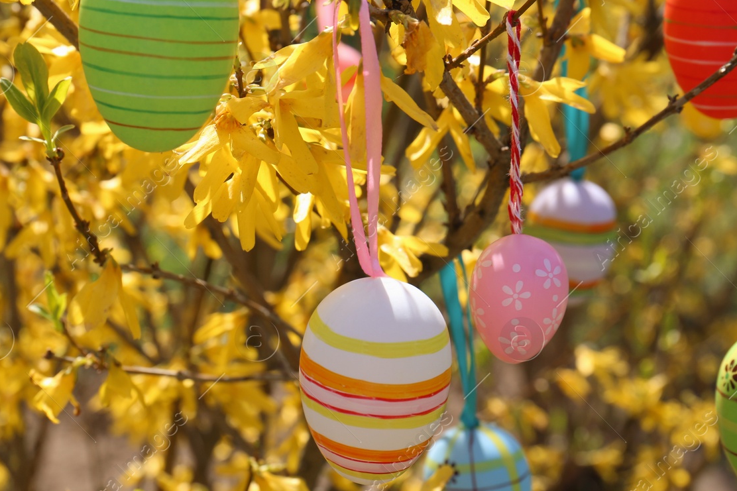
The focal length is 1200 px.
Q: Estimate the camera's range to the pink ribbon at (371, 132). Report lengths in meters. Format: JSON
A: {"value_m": 0.331}
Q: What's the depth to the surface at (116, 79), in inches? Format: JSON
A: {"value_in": 12.7}
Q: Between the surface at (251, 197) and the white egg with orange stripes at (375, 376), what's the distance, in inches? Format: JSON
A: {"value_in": 2.7}
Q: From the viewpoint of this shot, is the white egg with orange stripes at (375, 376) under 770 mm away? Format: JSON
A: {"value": true}
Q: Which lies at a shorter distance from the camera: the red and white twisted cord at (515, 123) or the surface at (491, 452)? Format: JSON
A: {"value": "red and white twisted cord at (515, 123)"}
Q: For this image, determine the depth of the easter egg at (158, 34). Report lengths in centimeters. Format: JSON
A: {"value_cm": 31.7}
